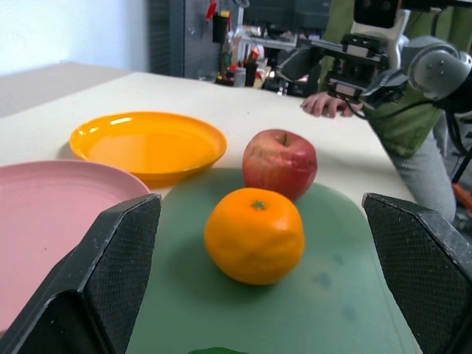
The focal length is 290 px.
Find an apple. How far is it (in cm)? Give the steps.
Pixel: (279, 160)
Edge pixels: (244, 151), (316, 174)
Apparent size = sqrt((316 - 244)^2 + (174 - 151)^2) = 76 px
Real size ≈ 7.5 cm
Depth = focal length * real size / apparent size = 290 * 7.5 / 76 = 28.6 cm
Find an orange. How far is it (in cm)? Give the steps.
Pixel: (254, 237)
Edge pixels: (205, 236), (303, 236)
Apparent size = 303 - 205 = 98 px
Real size ≈ 7.0 cm
Depth = focal length * real size / apparent size = 290 * 7.0 / 98 = 20.7 cm
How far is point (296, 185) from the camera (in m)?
0.283
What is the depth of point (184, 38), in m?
1.112
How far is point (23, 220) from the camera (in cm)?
24.5
